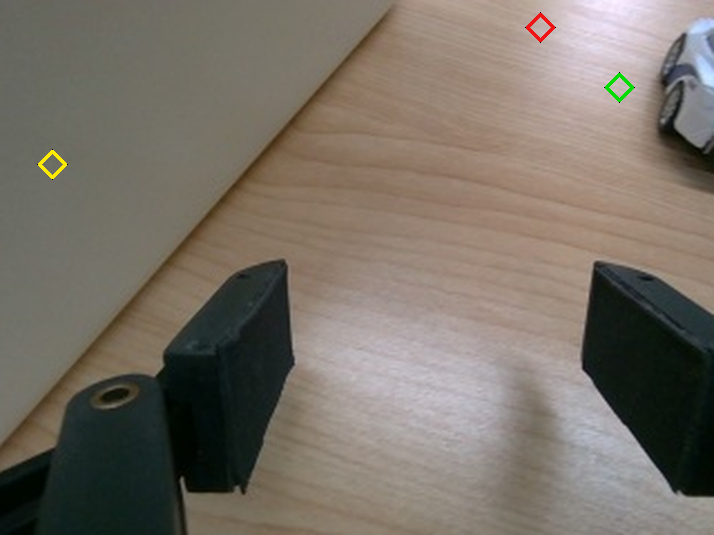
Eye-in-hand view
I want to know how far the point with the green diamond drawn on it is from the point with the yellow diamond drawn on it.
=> 176 mm.
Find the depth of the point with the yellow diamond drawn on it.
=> 95 mm.
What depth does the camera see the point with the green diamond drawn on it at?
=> 169 mm.
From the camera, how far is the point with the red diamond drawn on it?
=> 187 mm.
